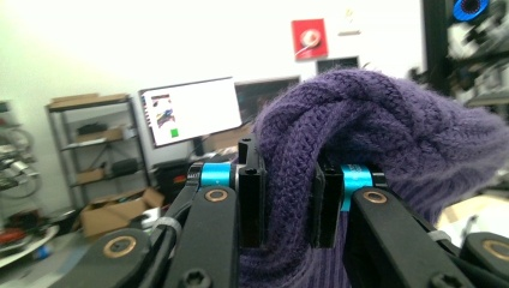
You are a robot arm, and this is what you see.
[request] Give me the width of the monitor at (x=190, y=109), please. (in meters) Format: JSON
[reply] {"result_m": 0.35}
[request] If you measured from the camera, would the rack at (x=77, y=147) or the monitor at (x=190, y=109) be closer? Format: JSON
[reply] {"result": "monitor"}
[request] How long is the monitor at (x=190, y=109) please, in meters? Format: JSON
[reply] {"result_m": 0.60}
